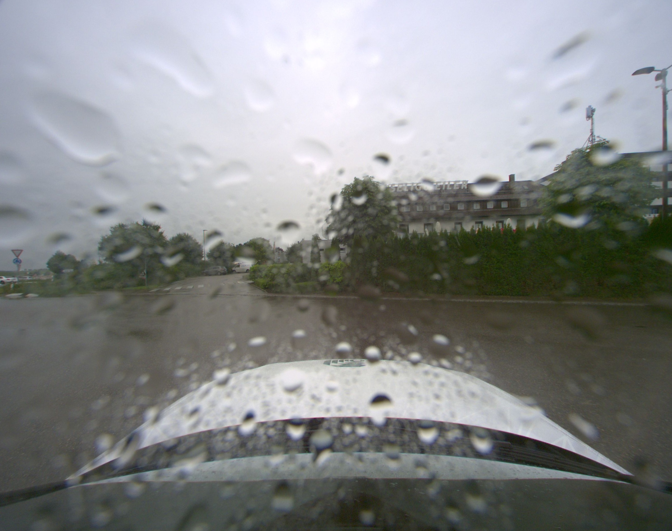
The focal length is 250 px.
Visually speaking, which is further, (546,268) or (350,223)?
(350,223)

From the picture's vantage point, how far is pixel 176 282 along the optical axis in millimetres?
29130

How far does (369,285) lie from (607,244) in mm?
9155

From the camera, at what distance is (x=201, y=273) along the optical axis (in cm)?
4285

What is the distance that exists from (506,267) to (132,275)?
31.8 metres

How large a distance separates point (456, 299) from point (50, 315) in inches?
634

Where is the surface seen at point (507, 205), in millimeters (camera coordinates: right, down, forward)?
(21656, -7461, 32683)

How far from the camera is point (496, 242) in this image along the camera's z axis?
1063cm

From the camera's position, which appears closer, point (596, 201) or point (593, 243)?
point (593, 243)

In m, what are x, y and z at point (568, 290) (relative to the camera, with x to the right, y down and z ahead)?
(8.71, 0.98, 9.62)

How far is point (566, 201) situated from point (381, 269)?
8.59 metres

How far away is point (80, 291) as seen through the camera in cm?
1963

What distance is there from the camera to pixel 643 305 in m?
8.69

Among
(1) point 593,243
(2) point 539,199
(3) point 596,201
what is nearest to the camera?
(1) point 593,243

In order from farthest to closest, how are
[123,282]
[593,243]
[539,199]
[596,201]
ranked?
1. [123,282]
2. [539,199]
3. [596,201]
4. [593,243]

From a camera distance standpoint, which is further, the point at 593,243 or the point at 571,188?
the point at 571,188

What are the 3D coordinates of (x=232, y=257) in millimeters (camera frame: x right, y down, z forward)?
(-22050, -1379, 51186)

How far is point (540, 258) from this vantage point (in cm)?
995

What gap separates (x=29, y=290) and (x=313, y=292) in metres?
24.3

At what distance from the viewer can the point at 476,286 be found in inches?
429

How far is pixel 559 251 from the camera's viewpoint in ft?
31.9

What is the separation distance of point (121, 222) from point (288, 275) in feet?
85.9

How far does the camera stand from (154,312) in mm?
9512
